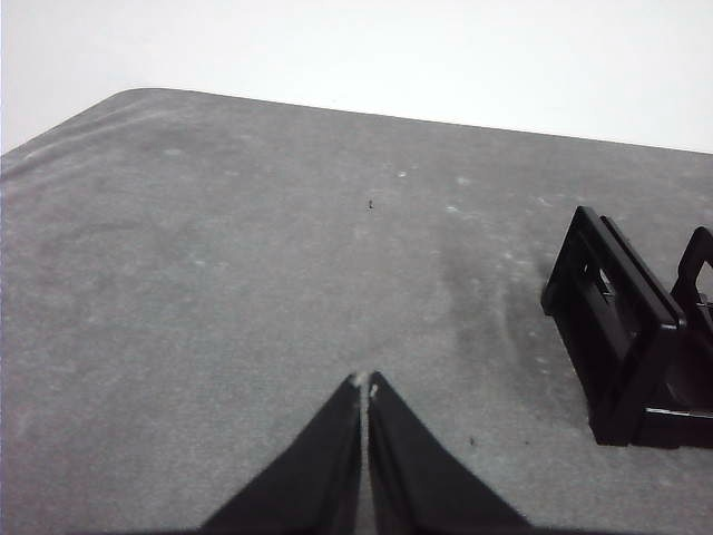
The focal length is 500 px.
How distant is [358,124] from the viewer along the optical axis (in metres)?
0.663

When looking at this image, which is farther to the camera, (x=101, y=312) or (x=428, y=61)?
(x=428, y=61)

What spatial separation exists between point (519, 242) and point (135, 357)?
0.311 metres

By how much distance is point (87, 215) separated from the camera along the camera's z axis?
40.3 centimetres

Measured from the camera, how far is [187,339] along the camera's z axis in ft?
0.976

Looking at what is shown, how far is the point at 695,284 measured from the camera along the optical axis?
32.5 cm

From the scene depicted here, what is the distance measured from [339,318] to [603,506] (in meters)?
0.175

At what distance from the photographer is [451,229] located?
1.461 ft

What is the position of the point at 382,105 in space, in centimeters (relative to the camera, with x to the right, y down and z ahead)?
(2.4, -22.2, 68.9)

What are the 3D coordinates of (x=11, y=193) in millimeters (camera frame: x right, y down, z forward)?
(-293, -62, 421)

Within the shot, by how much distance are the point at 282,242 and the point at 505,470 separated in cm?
23.4

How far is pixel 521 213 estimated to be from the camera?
486 millimetres

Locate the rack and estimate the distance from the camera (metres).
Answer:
[630,334], 0.253 metres

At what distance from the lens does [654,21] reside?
61.2 centimetres

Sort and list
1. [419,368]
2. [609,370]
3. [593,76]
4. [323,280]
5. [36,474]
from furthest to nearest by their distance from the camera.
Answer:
[593,76], [323,280], [419,368], [609,370], [36,474]

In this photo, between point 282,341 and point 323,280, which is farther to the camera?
point 323,280

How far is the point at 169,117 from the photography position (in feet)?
2.001

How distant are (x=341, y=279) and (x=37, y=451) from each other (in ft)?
0.664
